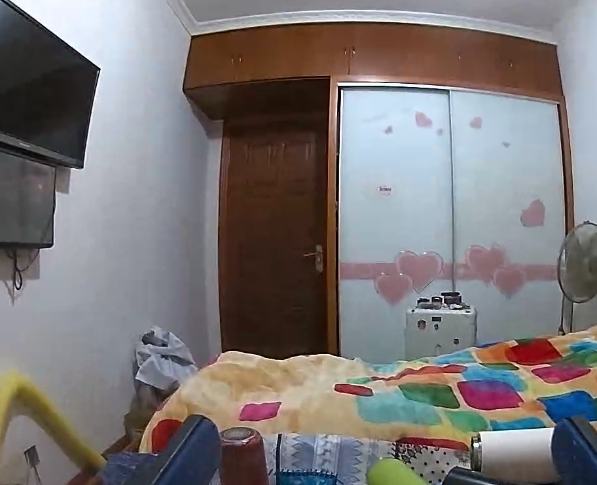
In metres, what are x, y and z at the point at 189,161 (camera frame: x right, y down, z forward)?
(-0.787, -0.579, 2.767)

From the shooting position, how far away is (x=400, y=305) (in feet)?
7.532

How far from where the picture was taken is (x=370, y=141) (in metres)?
2.393

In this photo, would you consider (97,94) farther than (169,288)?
No

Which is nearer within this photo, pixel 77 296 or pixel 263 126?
pixel 77 296

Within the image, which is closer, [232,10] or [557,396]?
[557,396]

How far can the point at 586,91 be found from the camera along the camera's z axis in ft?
6.175

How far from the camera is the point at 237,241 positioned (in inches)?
121.40

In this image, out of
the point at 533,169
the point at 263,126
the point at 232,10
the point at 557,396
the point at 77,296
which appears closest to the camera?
the point at 557,396

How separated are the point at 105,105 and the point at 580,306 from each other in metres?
2.784

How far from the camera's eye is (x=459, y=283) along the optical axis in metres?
2.240

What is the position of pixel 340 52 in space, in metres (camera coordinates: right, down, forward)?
(0.213, -1.246, 2.415)

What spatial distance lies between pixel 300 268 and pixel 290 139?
99.8 cm

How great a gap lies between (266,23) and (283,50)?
0.267 meters

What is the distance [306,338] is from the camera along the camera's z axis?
2.938 m

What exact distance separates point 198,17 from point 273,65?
0.709m

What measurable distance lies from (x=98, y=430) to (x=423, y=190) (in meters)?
2.153

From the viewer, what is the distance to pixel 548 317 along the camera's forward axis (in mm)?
2113

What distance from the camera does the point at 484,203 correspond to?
2246mm

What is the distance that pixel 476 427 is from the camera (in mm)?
726

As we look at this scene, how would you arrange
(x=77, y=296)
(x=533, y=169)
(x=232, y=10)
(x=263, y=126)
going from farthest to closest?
(x=263, y=126)
(x=232, y=10)
(x=533, y=169)
(x=77, y=296)

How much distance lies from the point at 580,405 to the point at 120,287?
1.935m

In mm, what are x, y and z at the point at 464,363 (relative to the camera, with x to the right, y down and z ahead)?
(518, 379, 1151)
